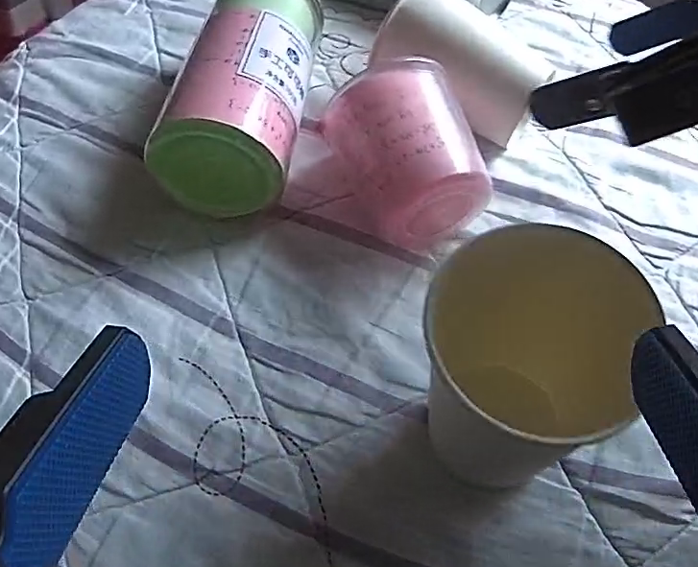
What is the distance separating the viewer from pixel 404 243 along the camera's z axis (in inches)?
10.74

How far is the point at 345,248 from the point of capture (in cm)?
28.0

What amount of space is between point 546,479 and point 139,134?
0.893ft

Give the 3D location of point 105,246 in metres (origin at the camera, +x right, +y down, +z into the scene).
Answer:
(-0.120, -0.014, 0.275)

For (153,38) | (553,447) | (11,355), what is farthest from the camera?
(153,38)

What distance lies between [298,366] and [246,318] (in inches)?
1.29

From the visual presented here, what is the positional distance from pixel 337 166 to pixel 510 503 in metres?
0.187

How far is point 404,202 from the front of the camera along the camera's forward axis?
24.4cm

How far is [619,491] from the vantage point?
215 mm

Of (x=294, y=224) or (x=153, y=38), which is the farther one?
(x=153, y=38)

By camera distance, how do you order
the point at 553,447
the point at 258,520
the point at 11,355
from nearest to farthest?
the point at 553,447 < the point at 258,520 < the point at 11,355

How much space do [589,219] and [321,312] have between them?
146mm

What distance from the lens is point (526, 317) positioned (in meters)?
0.214

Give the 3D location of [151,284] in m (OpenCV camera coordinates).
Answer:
(-0.091, 0.003, 0.265)

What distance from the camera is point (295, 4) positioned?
296mm

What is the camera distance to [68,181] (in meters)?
0.296

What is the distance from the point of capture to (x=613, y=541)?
20.4 cm

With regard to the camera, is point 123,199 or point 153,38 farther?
point 153,38

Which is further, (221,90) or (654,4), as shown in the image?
(654,4)

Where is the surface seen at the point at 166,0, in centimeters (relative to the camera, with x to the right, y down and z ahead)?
(-14.1, -20.6, 39.3)

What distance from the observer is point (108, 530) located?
205 millimetres

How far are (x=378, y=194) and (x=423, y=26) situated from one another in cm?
10.1

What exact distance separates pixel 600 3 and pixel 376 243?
0.301 metres
